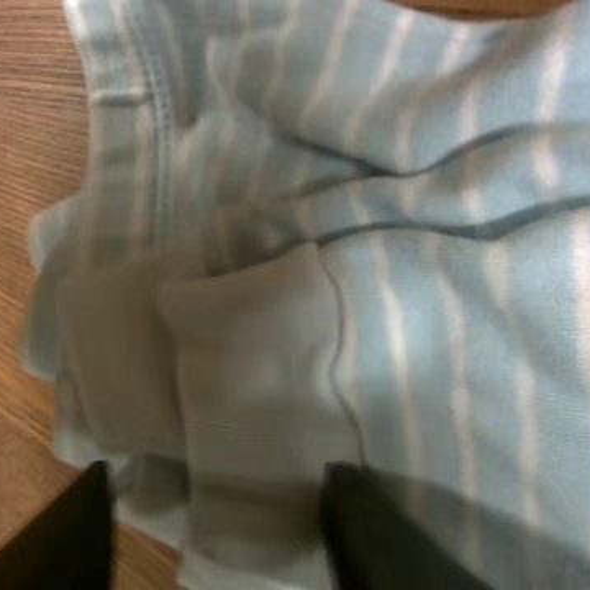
the striped cloth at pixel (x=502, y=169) position wrt fingertips: Right by 3.8 cm, up by 5.6 cm, forward by 0.2 cm
